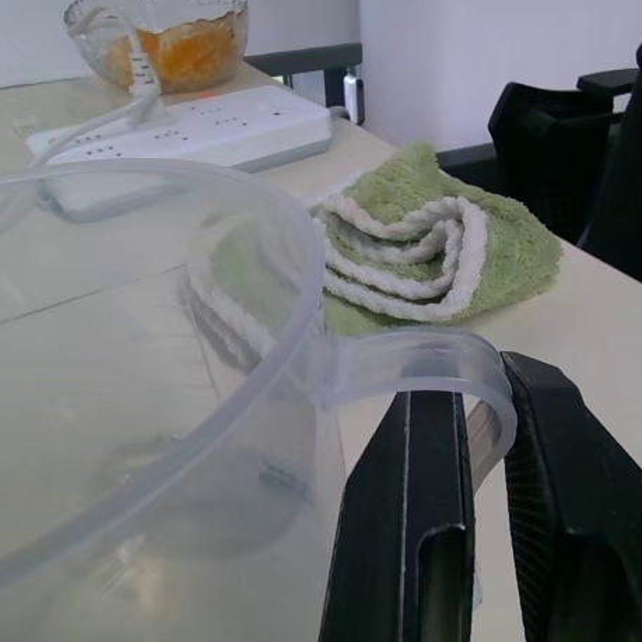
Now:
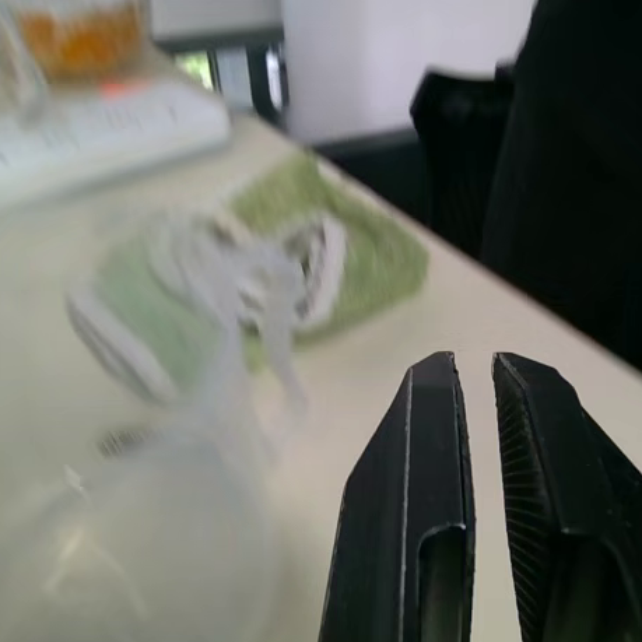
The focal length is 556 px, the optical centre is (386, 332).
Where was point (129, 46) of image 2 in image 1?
[228, 57]
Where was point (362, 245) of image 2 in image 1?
[503, 230]
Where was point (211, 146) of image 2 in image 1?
[312, 148]
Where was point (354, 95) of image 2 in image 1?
[428, 115]
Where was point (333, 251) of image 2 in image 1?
[474, 235]
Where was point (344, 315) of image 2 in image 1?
[484, 303]
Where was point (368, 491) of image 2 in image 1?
on the gripper
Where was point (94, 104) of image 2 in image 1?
[197, 109]
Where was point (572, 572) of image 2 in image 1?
on the gripper
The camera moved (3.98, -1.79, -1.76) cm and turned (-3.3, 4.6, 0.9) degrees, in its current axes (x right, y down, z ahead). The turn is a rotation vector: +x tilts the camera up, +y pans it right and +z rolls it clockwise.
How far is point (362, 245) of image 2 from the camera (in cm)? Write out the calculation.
In image 1: (503, 230)
Lens distortion: small
Corrected for the turn = (503, 230) rotated by (3.3, -4.6, -0.9) degrees = (456, 197)
Disparity in x = 456 − 362 = 94 px
Pixels from centre = 456 − 386 = 70 px
Depth = (focal length × move right − pixels from centre × move ahead) ÷ disparity = (556 × 3.98 − 70 × (-1.76)) ÷ 94 = (2212.88 − (-123.2)) ÷ 94 = 2336.08 ÷ 94 = 24.9 cm
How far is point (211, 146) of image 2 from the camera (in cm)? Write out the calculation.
In image 1: (312, 148)
Lens distortion: small
Corrected for the turn = (312, 148) rotated by (3.3, -4.6, -0.9) degrees = (261, 110)
Disparity in x = 261 − 211 = 50 px
Pixels from centre = 261 − 386 = -125 px
Depth = (focal length × move right − pixels from centre × move ahead) ÷ disparity = (556 × 3.98 − (-125) × (-1.76)) ÷ 50 = (2212.88 − 220) ÷ 50 = 1992.88 ÷ 50 = 39.9 cm
